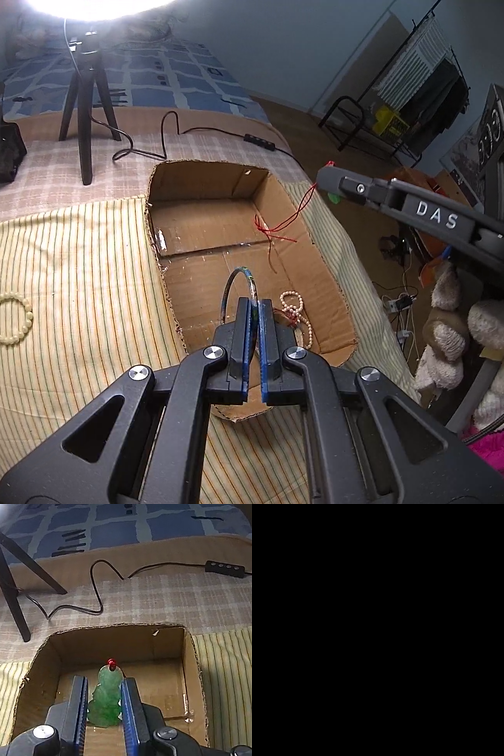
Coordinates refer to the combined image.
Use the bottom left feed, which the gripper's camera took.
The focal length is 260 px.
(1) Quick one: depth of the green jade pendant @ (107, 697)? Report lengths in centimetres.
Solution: Roughly 12.2 centimetres.
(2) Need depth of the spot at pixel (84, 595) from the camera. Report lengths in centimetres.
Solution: Maybe 42.8 centimetres.
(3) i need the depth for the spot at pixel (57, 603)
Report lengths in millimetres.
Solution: It's about 430 millimetres away.
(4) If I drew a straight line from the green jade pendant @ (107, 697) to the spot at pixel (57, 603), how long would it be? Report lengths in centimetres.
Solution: Roughly 33.6 centimetres.
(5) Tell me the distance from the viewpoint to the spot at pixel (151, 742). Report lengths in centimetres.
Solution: Maybe 8.2 centimetres.
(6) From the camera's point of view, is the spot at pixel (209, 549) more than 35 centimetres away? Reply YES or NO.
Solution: YES
